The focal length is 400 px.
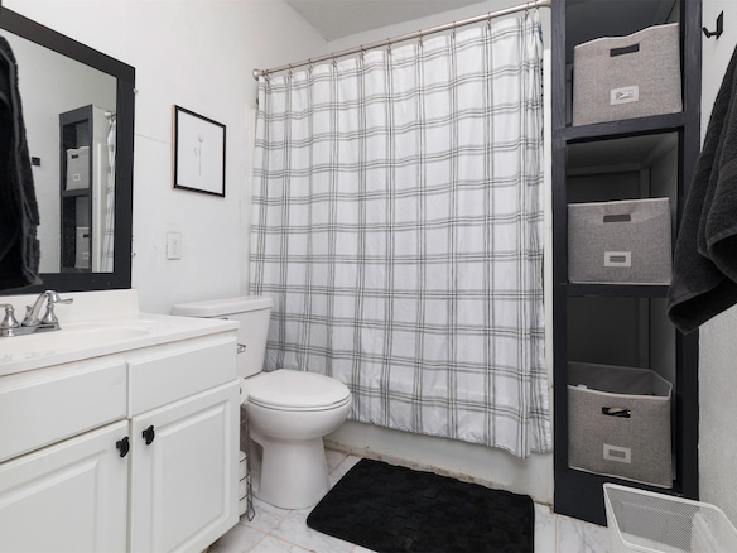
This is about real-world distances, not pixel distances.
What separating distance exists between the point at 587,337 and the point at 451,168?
2.05 meters

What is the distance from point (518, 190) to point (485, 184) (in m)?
0.14

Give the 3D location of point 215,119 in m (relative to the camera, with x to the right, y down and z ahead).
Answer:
(-0.75, -0.77, 1.97)

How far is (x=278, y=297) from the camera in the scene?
2.17 metres

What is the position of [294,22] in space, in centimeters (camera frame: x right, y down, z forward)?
(-46, -157, 248)

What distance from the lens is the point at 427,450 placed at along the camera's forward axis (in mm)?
1961

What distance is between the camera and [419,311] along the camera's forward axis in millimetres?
1874

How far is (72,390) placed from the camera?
0.91 metres

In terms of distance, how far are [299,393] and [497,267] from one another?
982 mm

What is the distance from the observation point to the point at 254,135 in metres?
2.22

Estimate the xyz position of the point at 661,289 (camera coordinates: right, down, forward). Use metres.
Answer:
(1.06, 0.05, 1.48)

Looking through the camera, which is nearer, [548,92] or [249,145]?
[548,92]

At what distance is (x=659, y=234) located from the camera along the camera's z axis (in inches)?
58.9

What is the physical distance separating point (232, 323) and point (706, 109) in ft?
5.88

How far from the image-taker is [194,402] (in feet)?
4.04

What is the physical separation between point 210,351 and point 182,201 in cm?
84

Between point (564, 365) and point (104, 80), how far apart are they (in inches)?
81.9

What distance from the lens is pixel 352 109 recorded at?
6.59 ft

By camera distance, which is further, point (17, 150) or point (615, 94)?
point (615, 94)

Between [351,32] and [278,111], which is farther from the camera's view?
[351,32]

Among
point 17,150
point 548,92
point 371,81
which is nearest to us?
point 17,150

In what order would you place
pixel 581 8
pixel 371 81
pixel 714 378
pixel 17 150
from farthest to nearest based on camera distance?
1. pixel 581 8
2. pixel 371 81
3. pixel 714 378
4. pixel 17 150

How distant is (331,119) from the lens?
2.06m
